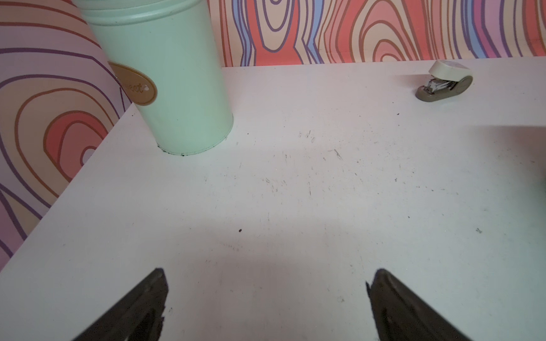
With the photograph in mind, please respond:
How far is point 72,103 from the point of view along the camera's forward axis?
0.297 metres

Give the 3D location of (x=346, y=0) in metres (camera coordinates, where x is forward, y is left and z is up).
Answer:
(0.339, -0.120, 0.262)

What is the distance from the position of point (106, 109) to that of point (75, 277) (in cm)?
27.9

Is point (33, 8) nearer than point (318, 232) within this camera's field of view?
No

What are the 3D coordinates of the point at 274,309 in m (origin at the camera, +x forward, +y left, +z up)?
(0.158, -0.001, -0.094)

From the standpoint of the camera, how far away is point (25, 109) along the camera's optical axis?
242 mm

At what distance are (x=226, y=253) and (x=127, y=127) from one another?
0.235 metres

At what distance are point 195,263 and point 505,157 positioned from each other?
32.9 cm

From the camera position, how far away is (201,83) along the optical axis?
21.0 cm

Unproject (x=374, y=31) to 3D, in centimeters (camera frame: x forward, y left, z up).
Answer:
(36.8, -17.8, 23.1)

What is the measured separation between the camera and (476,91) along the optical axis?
12.04 inches

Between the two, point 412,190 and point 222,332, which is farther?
point 412,190

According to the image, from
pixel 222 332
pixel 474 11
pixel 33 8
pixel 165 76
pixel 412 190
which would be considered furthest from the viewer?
pixel 474 11

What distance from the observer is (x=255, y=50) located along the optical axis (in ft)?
1.309

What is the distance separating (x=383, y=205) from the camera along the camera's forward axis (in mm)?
205

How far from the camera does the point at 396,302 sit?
0.077 m

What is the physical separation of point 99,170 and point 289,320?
0.259m

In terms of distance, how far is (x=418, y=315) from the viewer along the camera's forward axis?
68 mm

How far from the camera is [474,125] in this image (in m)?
0.264

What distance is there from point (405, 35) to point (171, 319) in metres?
0.498

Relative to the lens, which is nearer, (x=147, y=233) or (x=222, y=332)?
(x=222, y=332)

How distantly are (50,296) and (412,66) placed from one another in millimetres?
524

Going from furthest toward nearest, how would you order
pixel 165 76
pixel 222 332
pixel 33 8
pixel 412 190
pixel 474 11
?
pixel 474 11 → pixel 33 8 → pixel 412 190 → pixel 165 76 → pixel 222 332
